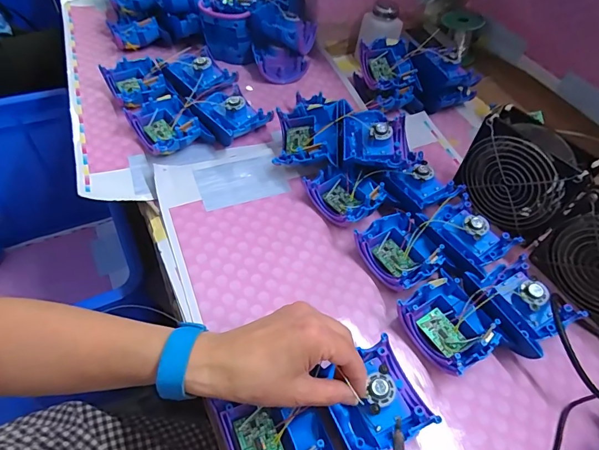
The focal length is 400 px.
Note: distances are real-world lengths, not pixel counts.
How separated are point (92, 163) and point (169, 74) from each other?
17.1 centimetres

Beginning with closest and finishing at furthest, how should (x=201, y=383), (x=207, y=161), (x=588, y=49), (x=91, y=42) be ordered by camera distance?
(x=201, y=383) → (x=207, y=161) → (x=588, y=49) → (x=91, y=42)

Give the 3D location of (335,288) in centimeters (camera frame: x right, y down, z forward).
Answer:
(3.8, 6.7, 42.7)

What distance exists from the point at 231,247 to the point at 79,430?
28.6 cm

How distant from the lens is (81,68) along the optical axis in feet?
2.029

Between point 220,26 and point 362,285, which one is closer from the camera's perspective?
point 362,285

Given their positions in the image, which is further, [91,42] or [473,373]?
[91,42]

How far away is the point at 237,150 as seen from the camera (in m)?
0.543

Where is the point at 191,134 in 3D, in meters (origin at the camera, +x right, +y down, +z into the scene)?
(-0.136, -0.114, 0.508)

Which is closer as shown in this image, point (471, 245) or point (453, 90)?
point (471, 245)

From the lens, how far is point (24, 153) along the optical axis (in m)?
0.787

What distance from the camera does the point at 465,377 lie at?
380mm

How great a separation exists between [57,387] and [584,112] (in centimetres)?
74.6

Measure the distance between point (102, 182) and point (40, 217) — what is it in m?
0.541

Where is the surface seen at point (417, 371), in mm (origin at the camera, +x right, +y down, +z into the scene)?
(111, 138, 378)

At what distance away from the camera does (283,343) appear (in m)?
0.280

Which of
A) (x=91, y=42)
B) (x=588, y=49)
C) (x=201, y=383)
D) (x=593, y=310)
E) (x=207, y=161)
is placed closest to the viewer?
(x=201, y=383)

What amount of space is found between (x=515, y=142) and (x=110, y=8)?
687 mm

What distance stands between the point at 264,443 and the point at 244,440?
0.052 feet

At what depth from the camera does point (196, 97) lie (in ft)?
1.782

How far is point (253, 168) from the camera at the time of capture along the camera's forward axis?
1.709ft

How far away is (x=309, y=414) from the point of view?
1.090ft

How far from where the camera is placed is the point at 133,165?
50.8cm
